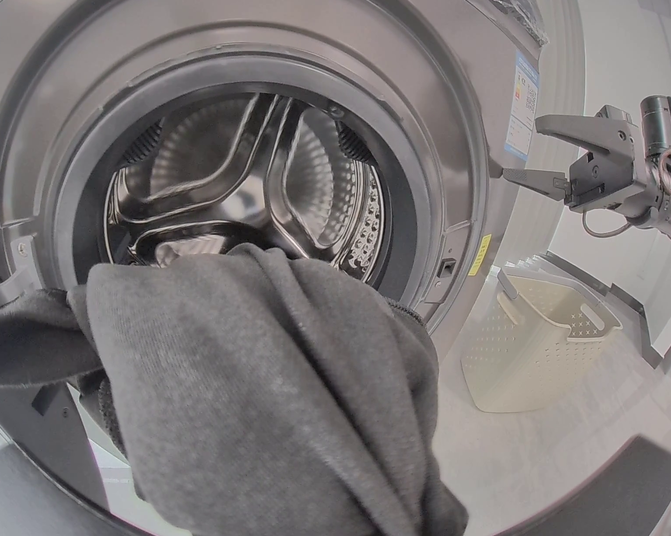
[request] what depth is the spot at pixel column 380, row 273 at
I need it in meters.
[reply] 0.271 m.
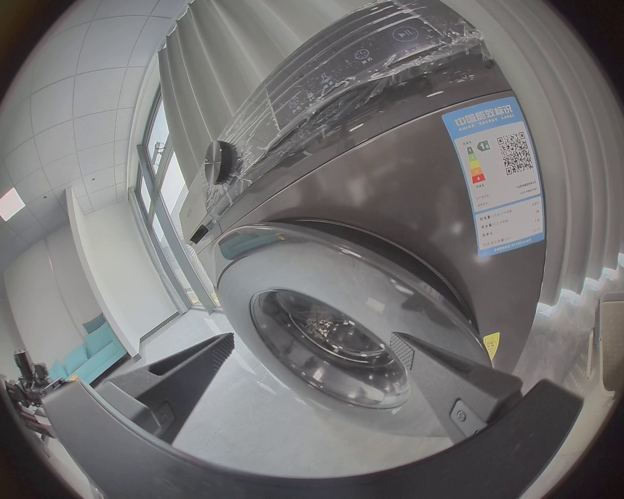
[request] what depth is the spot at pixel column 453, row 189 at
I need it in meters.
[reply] 0.094 m.
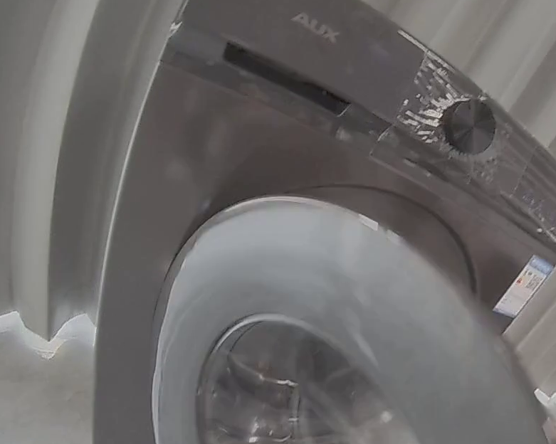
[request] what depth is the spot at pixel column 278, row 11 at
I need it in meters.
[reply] 0.314 m.
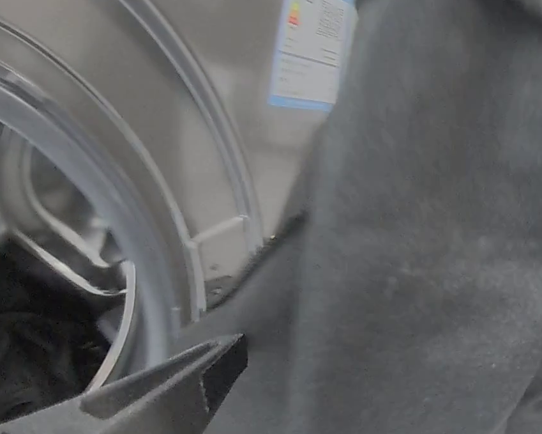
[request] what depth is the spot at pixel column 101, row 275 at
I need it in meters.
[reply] 0.506 m.
